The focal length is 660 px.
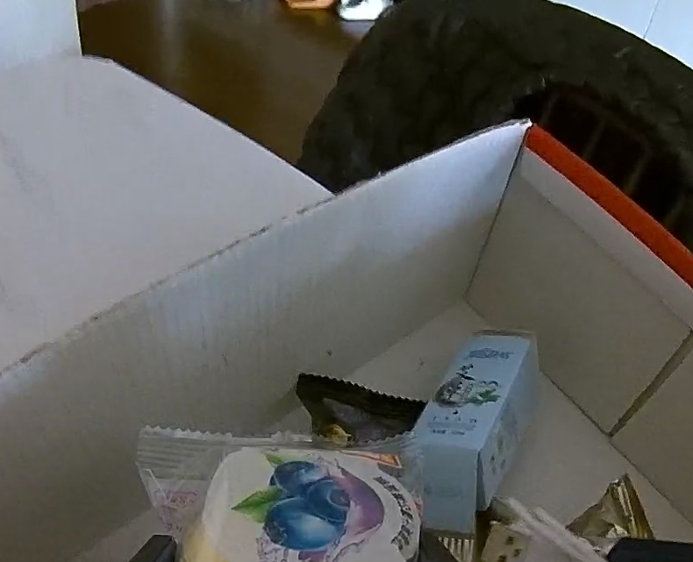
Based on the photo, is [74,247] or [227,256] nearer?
[227,256]

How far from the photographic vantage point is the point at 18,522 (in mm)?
174

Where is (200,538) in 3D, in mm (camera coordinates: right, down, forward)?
(-30, 52, 124)

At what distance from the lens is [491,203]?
0.279 meters

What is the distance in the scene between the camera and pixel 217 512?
129 millimetres

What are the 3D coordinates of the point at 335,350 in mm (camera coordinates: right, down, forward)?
(-4, 28, 264)

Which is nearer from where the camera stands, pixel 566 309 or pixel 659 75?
pixel 566 309

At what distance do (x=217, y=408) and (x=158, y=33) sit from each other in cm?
210.9

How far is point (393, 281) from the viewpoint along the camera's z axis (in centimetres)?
26.2

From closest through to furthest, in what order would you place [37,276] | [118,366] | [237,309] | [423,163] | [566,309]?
1. [118,366]
2. [237,309]
3. [423,163]
4. [566,309]
5. [37,276]

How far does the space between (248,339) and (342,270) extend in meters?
0.042

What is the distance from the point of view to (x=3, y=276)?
0.998 ft

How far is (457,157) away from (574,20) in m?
0.397

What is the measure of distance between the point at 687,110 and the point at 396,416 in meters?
0.415

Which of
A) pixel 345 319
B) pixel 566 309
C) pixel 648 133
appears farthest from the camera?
pixel 648 133

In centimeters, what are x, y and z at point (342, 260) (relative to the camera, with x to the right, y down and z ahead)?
(-0.1, -0.7, 22.6)

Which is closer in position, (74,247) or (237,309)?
(237,309)

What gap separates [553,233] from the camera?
26.7cm

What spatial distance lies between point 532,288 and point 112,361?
0.192 meters

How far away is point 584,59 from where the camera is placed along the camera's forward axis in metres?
0.521

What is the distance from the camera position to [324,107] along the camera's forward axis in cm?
67.8

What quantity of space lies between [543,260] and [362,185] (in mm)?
108

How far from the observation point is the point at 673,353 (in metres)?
0.241
